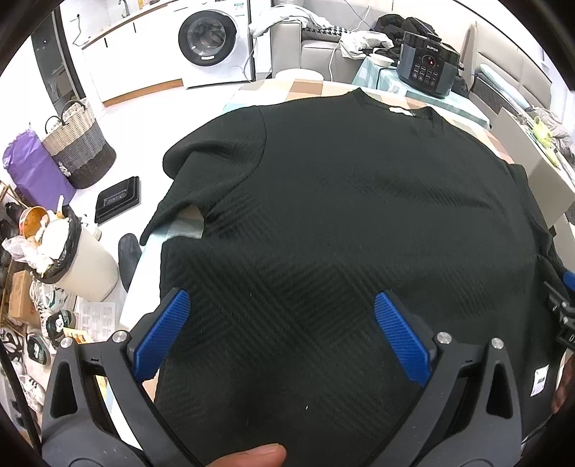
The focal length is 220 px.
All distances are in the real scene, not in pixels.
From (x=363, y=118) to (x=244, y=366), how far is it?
439 mm

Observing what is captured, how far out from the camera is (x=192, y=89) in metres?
1.927

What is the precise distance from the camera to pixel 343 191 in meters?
0.272

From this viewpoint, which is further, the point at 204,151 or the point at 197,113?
the point at 197,113

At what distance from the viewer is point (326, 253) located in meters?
0.213

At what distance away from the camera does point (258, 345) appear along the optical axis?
0.167 m

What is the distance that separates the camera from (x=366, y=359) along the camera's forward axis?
0.162 metres

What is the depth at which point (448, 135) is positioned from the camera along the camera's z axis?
0.372 meters

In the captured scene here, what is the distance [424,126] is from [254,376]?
54.6 cm

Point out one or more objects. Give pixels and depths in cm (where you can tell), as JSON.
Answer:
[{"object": "white bin", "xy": [83, 266]}, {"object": "black sweater", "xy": [359, 216], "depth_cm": 25.1}]

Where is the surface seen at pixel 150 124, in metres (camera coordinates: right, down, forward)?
(-1.180, -0.945, 1.594)

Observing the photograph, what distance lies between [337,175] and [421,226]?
131 millimetres

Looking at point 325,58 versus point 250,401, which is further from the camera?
point 325,58

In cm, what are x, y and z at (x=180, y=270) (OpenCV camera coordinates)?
(-8.5, 3.5, 17.2)

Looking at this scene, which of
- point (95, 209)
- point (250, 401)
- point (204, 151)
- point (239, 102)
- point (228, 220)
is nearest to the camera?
point (250, 401)

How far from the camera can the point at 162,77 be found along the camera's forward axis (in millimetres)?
1767

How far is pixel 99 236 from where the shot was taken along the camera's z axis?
0.949m

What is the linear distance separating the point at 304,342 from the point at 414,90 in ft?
3.915
